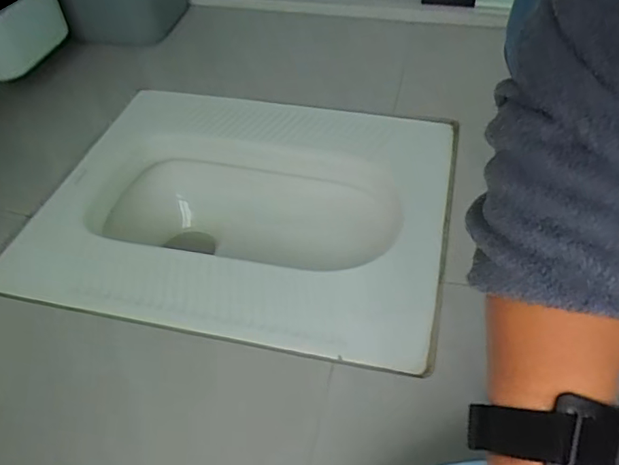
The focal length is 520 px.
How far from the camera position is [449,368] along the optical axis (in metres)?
0.508

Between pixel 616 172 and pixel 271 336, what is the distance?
1.303ft

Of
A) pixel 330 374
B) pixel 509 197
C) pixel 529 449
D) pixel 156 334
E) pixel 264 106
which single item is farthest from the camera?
pixel 264 106

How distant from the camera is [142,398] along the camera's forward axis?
51.3cm

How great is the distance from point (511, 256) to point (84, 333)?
48.5cm

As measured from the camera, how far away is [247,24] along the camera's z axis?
1065 millimetres

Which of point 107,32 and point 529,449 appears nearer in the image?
point 529,449

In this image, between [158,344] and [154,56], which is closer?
[158,344]

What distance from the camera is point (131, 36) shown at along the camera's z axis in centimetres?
99.9

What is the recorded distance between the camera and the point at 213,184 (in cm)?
82.3

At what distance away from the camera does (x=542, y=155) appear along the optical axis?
22.9 centimetres

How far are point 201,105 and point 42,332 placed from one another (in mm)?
435

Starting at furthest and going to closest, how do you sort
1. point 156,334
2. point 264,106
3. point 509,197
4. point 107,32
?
point 107,32, point 264,106, point 156,334, point 509,197

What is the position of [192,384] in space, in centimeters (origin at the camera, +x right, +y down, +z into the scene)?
(-11.7, 15.1, 51.8)

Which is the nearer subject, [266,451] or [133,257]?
[266,451]

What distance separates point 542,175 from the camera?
229 millimetres

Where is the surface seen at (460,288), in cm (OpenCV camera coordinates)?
(16.8, 6.2, 57.1)

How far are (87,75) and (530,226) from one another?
94.4 cm

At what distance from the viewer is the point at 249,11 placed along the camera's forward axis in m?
1.074

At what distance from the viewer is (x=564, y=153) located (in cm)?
22.6

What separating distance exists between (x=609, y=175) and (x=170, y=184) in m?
0.715

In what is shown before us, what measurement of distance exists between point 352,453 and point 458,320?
0.606 ft

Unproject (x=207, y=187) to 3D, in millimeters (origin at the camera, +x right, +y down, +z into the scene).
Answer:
(-162, -71, 827)
